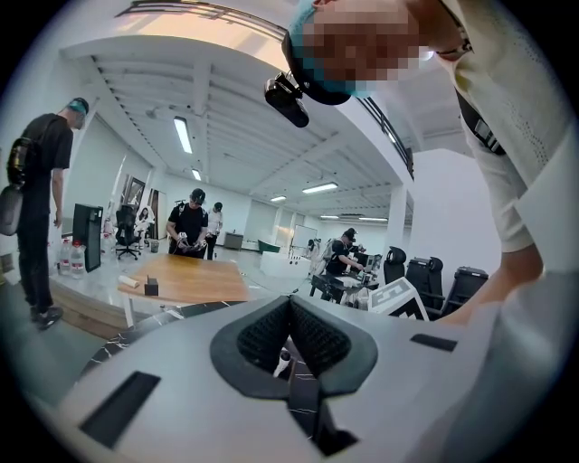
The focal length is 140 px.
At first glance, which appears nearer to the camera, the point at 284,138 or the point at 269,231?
the point at 284,138

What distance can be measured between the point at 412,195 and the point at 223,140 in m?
4.484

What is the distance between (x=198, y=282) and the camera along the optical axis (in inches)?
41.21

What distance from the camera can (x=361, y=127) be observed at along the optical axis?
1.343 metres

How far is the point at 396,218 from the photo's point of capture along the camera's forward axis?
227.5cm

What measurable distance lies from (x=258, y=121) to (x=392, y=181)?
2.665 meters

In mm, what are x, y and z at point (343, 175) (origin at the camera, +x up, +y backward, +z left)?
(1337, -3104, -1318)

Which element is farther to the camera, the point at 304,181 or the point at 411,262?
the point at 304,181

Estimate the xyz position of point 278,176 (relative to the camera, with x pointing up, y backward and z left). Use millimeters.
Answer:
(1529, -3746, 330)

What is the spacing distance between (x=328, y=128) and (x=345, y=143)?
333 millimetres

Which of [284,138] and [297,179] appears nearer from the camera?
[284,138]

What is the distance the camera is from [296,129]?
6.309ft

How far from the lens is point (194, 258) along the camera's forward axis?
5.340 ft

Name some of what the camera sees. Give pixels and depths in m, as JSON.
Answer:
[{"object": "wooden table", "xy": [185, 280], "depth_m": 0.986}]

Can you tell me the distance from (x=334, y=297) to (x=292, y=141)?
260.5 cm

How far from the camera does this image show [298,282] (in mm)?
4086

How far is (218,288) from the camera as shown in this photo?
105.9 cm

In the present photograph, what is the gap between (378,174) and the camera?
2.572 m
